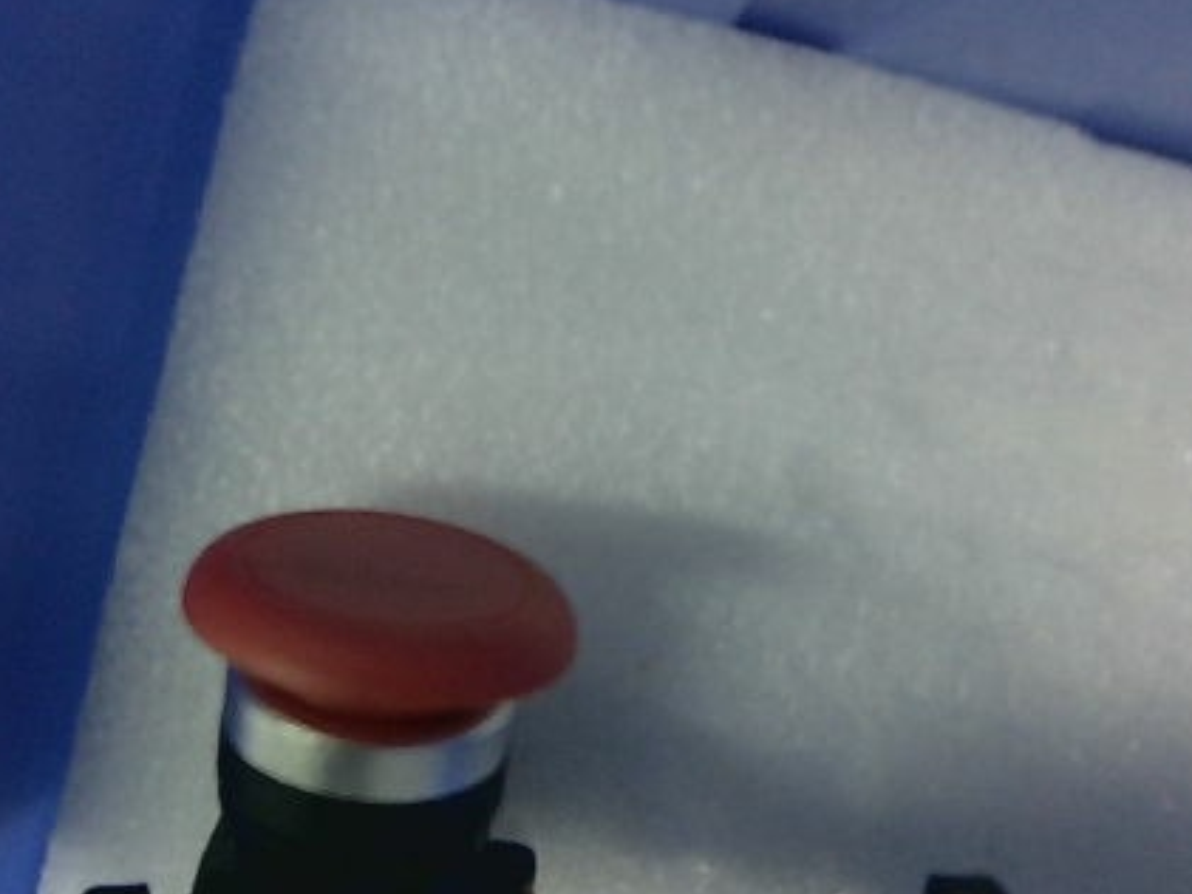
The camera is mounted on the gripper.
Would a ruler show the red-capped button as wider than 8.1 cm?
No
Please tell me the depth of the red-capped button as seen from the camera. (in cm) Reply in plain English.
By my estimate, the red-capped button is 12.6 cm from the camera.
